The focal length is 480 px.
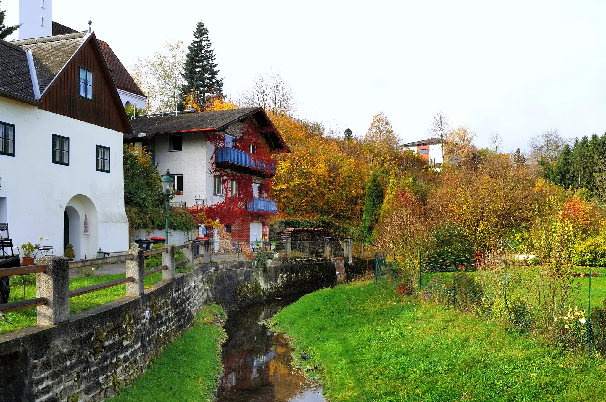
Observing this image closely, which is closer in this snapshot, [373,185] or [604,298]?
[604,298]

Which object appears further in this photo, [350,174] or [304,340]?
[350,174]

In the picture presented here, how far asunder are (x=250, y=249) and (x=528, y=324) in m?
20.9

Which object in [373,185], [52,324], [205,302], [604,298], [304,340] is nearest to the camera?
[52,324]

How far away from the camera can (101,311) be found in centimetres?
834

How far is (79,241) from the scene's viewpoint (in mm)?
20750

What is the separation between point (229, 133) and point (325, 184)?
13172 mm

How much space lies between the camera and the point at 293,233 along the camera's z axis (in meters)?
37.1

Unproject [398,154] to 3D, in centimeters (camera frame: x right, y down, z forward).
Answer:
(1092, -538, 5556)

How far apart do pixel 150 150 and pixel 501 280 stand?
2446 centimetres

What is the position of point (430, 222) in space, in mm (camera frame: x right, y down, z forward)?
(7305, 1250, 27828)

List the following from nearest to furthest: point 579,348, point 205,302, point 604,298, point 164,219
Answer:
1. point 579,348
2. point 604,298
3. point 205,302
4. point 164,219

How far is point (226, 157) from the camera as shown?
30.2 metres

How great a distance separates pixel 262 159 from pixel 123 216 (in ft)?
43.8

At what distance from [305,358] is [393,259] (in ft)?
25.8

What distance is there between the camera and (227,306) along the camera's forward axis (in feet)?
68.0

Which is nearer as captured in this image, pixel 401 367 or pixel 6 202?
pixel 401 367

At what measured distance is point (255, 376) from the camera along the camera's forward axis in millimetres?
12312

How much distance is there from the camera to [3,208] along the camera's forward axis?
16.2 meters

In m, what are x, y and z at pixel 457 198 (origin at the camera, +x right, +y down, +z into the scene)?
(7.58, -0.12, 23.69)

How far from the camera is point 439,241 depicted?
21.5 metres

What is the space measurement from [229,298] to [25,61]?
12266 millimetres

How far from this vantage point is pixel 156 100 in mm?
51406
